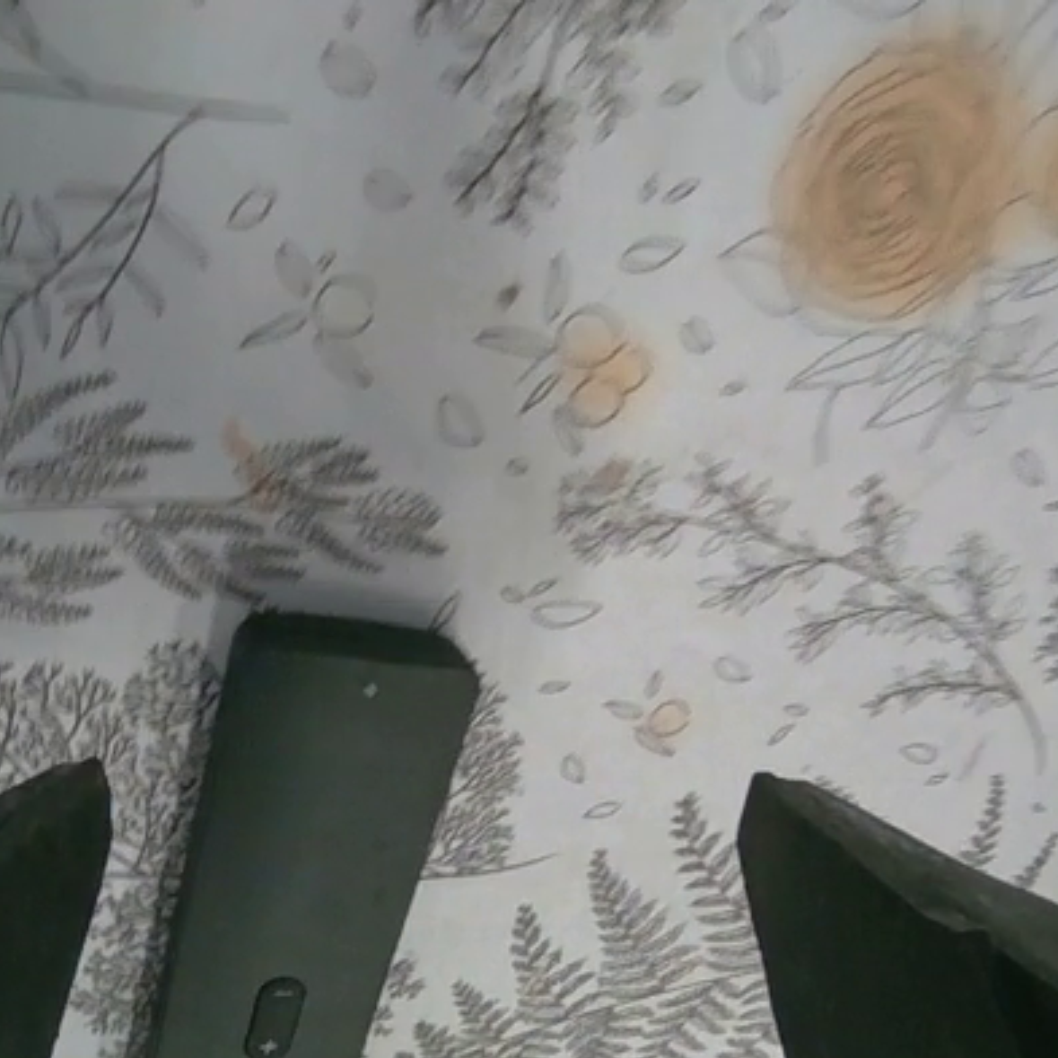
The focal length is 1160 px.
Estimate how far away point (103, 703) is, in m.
0.179
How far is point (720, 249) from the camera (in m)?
0.169
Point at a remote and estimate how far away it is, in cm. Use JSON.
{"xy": [345, 712], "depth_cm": 17.5}
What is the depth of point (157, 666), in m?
0.178
